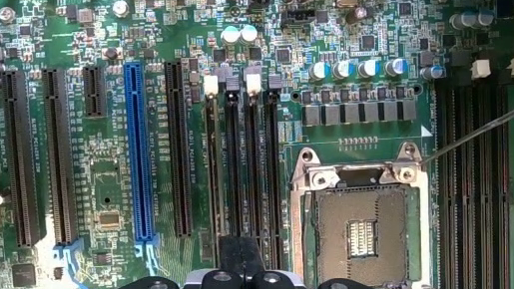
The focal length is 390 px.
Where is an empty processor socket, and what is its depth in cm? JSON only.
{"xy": [363, 233], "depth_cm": 21.4}
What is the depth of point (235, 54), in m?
0.208
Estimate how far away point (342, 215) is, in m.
0.213
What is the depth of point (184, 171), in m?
0.205
